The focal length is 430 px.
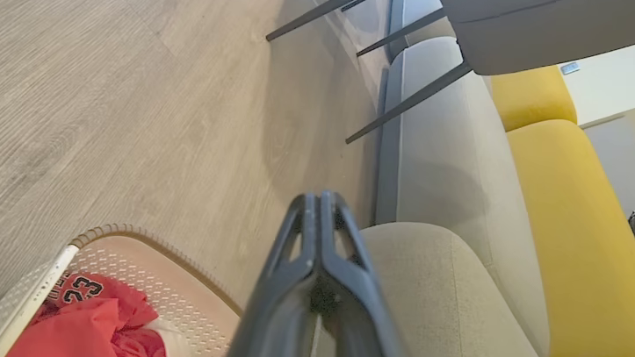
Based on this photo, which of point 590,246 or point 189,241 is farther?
point 590,246

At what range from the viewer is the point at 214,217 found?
2.391 feet

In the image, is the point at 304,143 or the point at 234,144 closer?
the point at 234,144

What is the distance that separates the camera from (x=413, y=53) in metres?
1.676

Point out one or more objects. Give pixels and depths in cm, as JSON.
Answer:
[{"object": "basket", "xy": [32, 291], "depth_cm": 32.3}]

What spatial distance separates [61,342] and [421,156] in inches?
39.83

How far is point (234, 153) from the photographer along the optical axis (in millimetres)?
818

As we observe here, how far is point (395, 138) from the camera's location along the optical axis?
53.69 inches

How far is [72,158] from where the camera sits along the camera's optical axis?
0.547 meters

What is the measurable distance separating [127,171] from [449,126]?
0.945 metres

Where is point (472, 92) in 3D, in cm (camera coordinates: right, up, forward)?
(51.9, 28.9, 140.3)

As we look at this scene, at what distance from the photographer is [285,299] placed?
8.0 centimetres

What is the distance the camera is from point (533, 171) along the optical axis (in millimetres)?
1783

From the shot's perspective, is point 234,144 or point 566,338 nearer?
point 234,144

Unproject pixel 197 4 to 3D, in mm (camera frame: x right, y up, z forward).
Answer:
(-243, 352, 847)

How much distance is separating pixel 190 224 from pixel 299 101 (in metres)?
0.516

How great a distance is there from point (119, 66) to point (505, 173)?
3.783 feet

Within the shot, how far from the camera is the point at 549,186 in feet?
5.581
